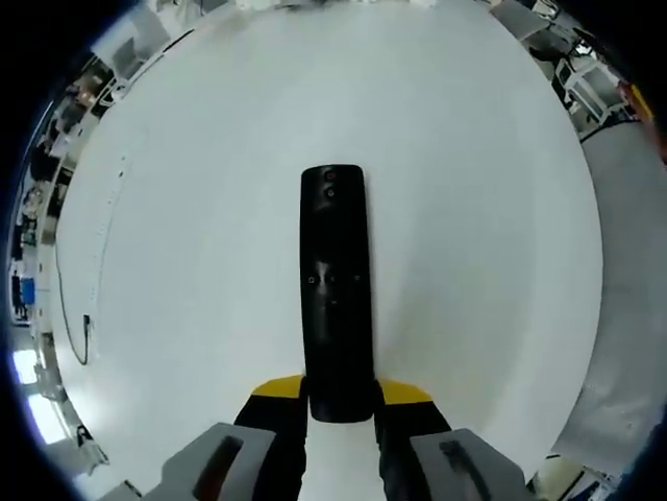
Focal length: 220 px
Give the depth of point (353,133) relative to the camera. I need it in inches. 5.3
Of the buttons at (331,191) and point (289,403), is the latter farther from the camera? No.
From this vantage point, how far off is point (271,121)? I need it in inches. 5.4
Compute the norm of the vector from the buttons at (331,191) to the black remote control at (335,292). I need it in inches. 2.0
Give me the depth of the black remote control at (335,292). I need it in inches. 4.2
How far back from the lens is point (394,235)? I need it in inches. 5.0
Give me the depth of point (212,209). I need it in inches. 5.3
